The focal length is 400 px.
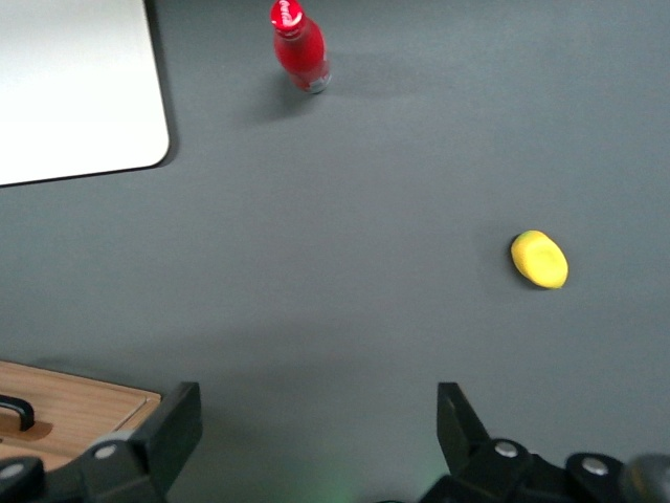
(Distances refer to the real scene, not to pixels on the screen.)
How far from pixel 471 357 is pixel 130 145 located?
1.814 feet

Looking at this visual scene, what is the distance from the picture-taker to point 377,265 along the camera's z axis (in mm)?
554

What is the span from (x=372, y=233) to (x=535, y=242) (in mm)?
208

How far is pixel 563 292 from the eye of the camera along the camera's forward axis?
554mm

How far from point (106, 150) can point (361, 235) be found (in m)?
0.36

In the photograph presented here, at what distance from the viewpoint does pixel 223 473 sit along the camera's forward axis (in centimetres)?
61.0

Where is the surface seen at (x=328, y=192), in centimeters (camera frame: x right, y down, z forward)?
(-1.6, -8.0, 54.0)

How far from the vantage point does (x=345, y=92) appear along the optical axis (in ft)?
1.71

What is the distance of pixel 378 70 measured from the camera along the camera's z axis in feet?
1.69

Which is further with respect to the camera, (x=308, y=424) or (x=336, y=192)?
(x=308, y=424)

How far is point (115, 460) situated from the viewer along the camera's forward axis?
0.317ft

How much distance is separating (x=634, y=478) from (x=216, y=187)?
52.7 cm

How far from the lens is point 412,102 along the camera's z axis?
520 mm

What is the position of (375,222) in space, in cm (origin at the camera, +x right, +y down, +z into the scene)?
(4.8, -4.0, 54.5)

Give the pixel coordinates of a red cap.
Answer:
(286,14)

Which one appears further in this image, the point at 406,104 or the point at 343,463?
the point at 343,463

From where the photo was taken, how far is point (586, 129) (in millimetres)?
520
